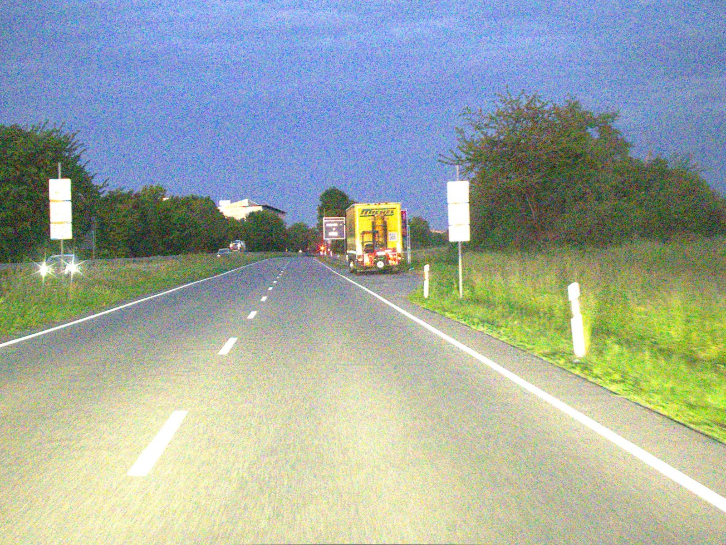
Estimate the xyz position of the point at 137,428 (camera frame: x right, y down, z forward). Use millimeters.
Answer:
(-1911, 1320, 13195)

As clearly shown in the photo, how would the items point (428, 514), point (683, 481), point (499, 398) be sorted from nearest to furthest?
1. point (428, 514)
2. point (683, 481)
3. point (499, 398)

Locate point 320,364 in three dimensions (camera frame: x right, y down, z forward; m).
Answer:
(-0.55, 1.20, 20.30)

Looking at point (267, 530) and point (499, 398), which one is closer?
point (267, 530)

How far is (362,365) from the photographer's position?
20224 mm

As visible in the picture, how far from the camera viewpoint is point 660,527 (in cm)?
852

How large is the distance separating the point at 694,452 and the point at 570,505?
8.50 ft

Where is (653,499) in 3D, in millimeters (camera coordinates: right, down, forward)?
(1778, 1379, 9535)

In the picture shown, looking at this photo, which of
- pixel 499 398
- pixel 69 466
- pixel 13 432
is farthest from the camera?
pixel 499 398

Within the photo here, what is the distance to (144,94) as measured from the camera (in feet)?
145

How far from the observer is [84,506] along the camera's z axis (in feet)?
30.7

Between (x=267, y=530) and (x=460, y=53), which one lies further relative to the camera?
(x=460, y=53)

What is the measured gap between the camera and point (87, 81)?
43.6m

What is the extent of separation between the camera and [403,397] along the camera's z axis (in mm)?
15997

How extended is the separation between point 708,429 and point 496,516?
16.0 feet

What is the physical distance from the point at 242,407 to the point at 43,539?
273 inches

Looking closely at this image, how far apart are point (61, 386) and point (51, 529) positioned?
8.84m

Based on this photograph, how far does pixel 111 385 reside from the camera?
17403 millimetres

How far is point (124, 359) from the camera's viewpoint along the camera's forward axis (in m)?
21.6

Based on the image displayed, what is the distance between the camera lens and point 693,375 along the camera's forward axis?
17486mm

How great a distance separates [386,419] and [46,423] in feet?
9.86

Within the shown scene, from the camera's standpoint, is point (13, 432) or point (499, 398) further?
point (499, 398)

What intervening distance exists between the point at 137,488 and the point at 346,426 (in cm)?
363
